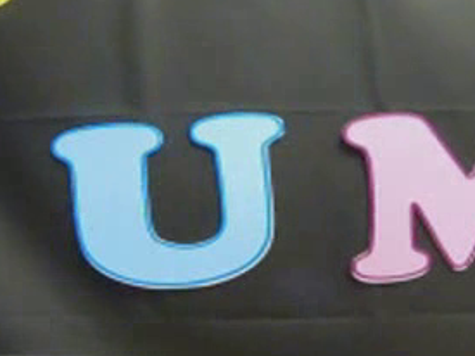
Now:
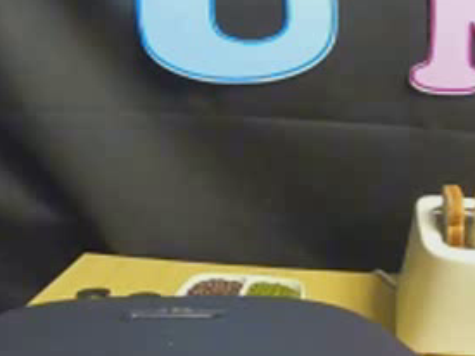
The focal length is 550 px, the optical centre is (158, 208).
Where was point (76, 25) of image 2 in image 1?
[18, 225]
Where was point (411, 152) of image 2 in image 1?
[356, 343]
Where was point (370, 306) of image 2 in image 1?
out of view
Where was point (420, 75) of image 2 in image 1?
[362, 265]
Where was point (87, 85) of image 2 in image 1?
[29, 285]
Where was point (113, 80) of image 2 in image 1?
[56, 284]
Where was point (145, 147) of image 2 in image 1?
[89, 347]
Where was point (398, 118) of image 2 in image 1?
[341, 309]
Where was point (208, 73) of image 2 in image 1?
[148, 280]
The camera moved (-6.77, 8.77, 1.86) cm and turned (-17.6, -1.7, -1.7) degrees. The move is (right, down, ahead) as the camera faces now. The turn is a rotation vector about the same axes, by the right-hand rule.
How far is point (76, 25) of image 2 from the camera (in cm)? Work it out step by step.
Same point in image 1: (18, 225)
Lens distortion: too large to triangulate
Depth by eye ≈ 81.5 cm
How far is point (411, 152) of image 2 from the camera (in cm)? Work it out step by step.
Same point in image 1: (356, 343)
Lens distortion: too large to triangulate
Depth by eye ≈ 77.5 cm
